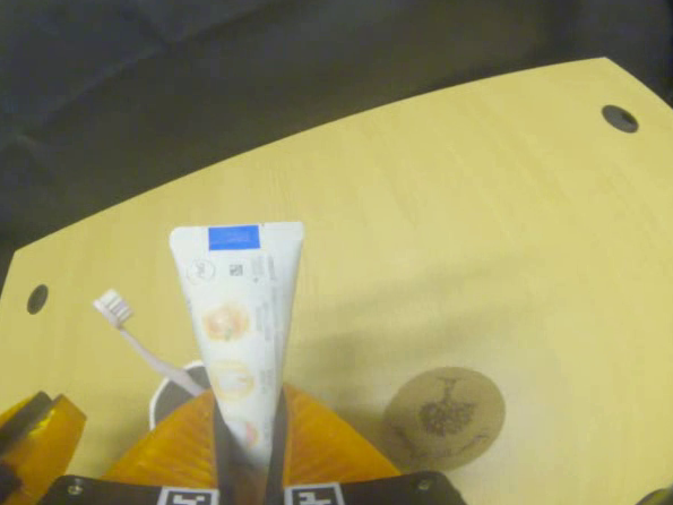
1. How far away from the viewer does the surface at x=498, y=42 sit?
Depth: 39.8 cm.
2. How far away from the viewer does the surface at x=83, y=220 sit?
Depth: 58.4 cm.
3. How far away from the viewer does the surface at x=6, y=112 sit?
Depth: 35.3 cm.
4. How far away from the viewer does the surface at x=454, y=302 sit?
Depth: 29.7 cm.
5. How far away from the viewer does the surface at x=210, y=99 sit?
Depth: 43.2 cm.
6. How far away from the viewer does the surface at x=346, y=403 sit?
Depth: 27.2 cm.
